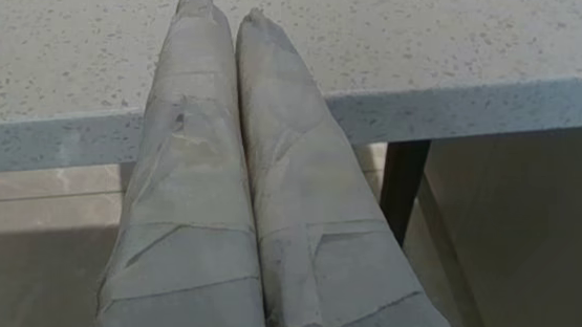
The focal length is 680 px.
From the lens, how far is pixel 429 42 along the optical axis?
1.135ft

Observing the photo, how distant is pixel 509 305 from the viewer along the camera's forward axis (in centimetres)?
104.8

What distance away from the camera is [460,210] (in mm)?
1148

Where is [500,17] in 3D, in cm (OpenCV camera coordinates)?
(10.6, -7.7, 36.3)

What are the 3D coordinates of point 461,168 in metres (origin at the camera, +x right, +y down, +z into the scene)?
(0.262, 0.003, 1.128)

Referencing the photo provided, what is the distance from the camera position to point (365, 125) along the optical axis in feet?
1.09

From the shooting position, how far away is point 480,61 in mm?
340

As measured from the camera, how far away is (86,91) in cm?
30.8

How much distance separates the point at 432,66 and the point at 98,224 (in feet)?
3.40

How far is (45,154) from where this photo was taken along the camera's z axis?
306 mm

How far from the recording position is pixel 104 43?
33.0 cm

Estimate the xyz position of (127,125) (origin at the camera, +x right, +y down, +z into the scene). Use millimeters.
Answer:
(-76, -18, 306)

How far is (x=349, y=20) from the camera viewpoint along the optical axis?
35.3 cm

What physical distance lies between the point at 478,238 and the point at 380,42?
2.680ft

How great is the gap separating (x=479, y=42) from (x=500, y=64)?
1.6cm
